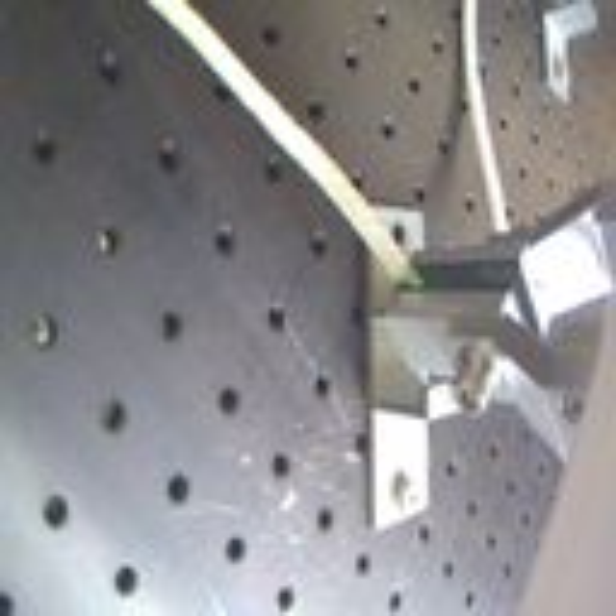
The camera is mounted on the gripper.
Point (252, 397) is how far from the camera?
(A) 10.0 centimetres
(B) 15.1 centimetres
B
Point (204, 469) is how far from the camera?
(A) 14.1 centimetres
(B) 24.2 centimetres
A
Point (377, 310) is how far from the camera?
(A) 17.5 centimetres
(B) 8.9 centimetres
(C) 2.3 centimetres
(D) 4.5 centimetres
A
